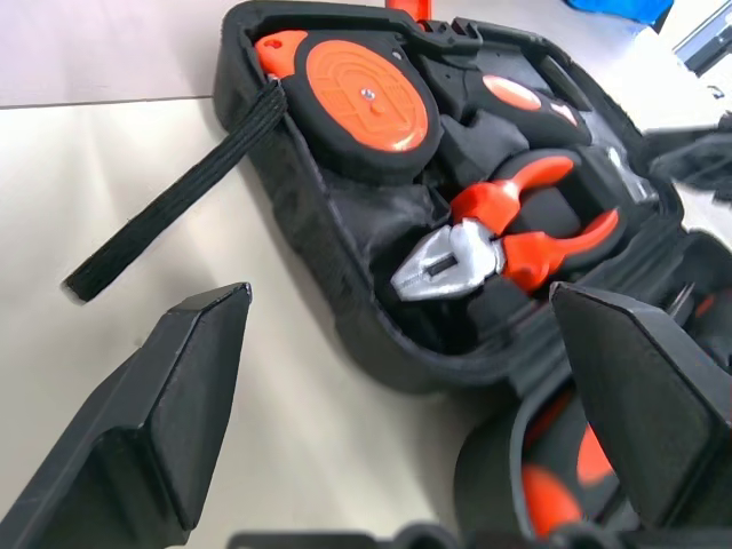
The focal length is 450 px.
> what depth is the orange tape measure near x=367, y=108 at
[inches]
~5.4 in
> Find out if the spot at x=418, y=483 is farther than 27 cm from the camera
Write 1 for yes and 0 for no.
0
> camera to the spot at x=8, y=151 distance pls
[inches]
~4.3 in
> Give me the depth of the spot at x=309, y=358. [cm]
~12.2 cm
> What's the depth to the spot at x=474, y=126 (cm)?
~18.1 cm
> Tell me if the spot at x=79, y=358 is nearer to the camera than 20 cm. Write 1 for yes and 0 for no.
1
